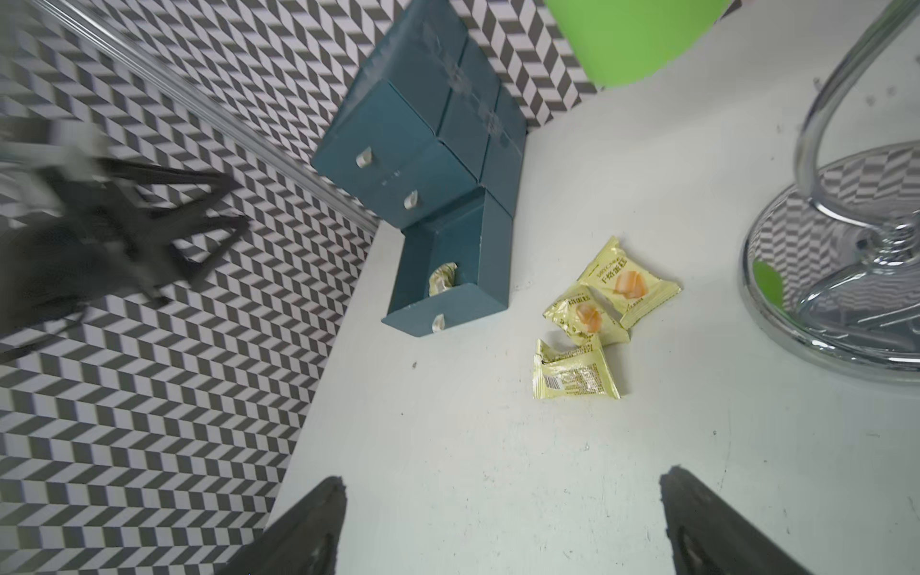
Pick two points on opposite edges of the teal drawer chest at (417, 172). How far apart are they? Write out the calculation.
Physical span ≈ 29.8 cm
Endpoints: (358, 199), (526, 124)
Apparent span = √((526 − 358)² + (199 − 124)²) = 184 px
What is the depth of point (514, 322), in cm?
38.8
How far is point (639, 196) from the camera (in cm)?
34.6
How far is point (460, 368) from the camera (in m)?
0.416
